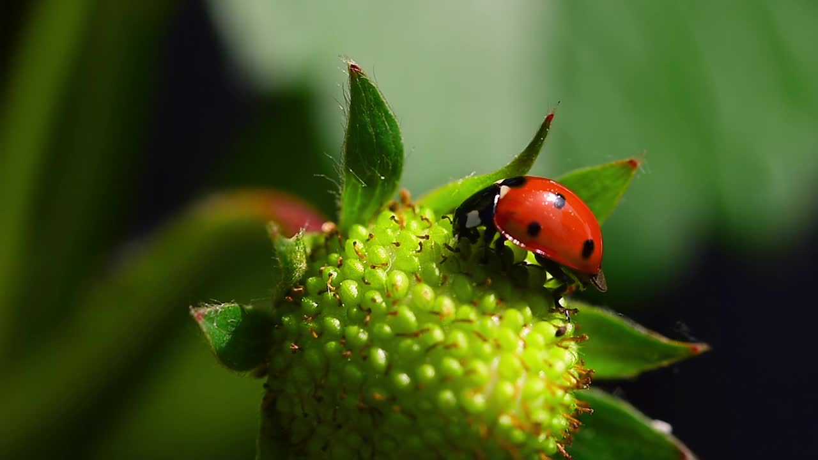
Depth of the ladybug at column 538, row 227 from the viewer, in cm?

Approx. 6.4 cm.

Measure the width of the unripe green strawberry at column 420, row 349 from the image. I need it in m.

Approx. 0.015 m.

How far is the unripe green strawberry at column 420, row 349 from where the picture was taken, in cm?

Approx. 6.3 cm.

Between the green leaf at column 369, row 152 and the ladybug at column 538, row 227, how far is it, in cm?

Approx. 1.0 cm.

